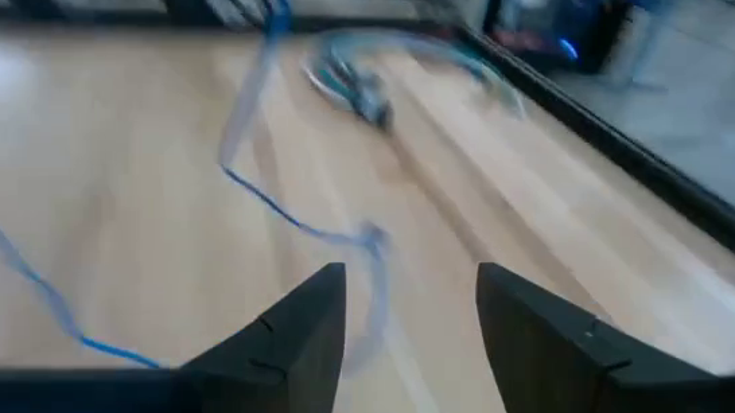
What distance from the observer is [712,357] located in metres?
0.23

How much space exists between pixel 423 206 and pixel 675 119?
2942 millimetres

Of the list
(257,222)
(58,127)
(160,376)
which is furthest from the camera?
(58,127)

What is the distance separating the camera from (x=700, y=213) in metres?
0.33

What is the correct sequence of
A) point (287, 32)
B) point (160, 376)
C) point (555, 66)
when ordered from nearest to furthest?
point (160, 376)
point (287, 32)
point (555, 66)

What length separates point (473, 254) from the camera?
27.7 cm

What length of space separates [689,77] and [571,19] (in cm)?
112.9

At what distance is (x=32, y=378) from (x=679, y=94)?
11.992ft

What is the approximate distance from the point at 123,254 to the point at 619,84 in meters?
3.37

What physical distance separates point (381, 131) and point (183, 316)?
23.9cm

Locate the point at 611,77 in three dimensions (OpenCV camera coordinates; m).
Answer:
(1.720, -0.909, 3.010)

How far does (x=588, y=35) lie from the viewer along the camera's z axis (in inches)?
111.04

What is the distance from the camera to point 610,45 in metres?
2.85

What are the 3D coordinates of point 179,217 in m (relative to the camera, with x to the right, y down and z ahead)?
(-0.117, 0.007, 0.272)

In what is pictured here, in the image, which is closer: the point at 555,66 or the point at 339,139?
the point at 339,139

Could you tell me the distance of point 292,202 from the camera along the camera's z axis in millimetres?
297

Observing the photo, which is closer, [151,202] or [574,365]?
[574,365]

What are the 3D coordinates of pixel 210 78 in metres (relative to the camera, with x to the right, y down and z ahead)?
(-0.157, -0.128, 0.437)

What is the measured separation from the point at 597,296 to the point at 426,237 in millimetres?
110

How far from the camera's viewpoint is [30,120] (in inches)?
13.30

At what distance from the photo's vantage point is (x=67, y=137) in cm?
32.5

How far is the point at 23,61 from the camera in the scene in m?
0.42

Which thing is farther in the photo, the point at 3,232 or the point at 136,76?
the point at 136,76
